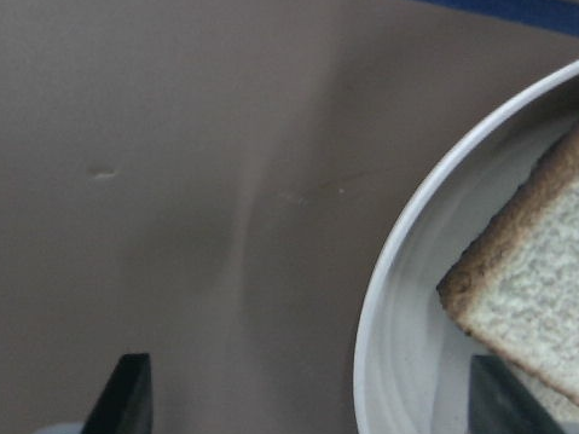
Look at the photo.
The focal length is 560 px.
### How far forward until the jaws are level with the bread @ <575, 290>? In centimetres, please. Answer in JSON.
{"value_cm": 0.6}

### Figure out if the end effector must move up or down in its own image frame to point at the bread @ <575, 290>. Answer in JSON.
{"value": "up"}

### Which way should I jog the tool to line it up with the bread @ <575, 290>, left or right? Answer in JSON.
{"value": "right"}

